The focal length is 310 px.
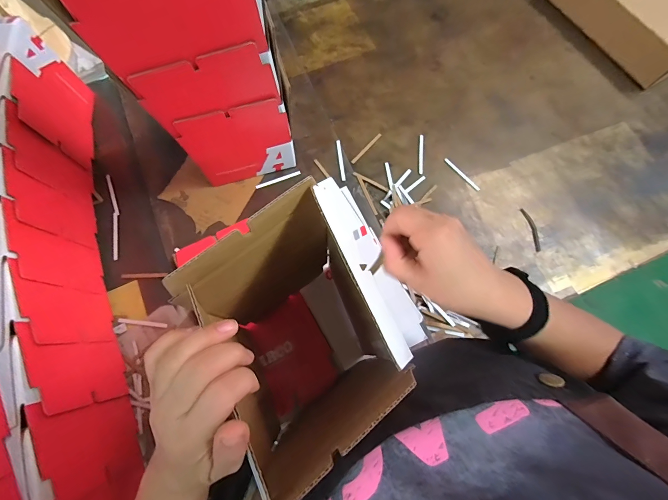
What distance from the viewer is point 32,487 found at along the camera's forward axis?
0.334 meters

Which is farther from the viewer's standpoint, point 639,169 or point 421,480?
point 639,169

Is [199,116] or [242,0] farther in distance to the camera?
[199,116]

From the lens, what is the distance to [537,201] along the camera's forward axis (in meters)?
0.618

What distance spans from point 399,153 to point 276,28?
0.433 metres

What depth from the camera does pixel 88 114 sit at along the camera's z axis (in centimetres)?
64.4

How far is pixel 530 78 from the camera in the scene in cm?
71.7

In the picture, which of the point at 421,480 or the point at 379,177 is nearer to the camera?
the point at 421,480

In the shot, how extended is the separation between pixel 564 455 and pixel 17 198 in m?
0.665

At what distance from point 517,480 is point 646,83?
0.943m

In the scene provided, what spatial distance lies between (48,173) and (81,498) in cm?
46.8

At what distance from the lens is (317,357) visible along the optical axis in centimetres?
53.9

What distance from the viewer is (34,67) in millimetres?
532

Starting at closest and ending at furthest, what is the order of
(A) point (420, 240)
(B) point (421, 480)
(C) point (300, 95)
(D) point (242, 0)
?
(B) point (421, 480), (A) point (420, 240), (D) point (242, 0), (C) point (300, 95)

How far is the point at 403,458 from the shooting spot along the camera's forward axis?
19.8cm

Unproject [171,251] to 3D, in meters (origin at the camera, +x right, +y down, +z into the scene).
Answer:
(-0.304, 0.003, 0.584)

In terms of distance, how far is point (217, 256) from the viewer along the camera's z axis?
10.02 inches

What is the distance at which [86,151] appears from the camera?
24.20 inches

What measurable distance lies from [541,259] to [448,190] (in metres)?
0.215

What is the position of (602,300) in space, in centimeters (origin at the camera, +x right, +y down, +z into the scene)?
(117.7, 22.2, 136.7)

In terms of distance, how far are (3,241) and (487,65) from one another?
0.944 meters

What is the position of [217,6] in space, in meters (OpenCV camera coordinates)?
(-0.115, -0.241, 0.308)

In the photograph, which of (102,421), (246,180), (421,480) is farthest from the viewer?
(246,180)
